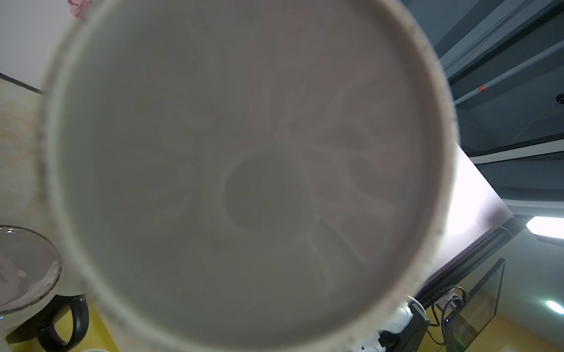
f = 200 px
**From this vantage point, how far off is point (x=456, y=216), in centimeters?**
About 69.1 centimeters

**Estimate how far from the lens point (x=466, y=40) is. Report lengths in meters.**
About 1.895 meters

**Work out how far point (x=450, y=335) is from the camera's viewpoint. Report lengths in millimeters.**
About 483 millimeters

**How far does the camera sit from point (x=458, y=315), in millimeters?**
About 481 millimeters

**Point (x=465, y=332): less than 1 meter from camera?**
Yes

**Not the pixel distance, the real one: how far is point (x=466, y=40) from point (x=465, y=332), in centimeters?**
About 242.6 centimeters

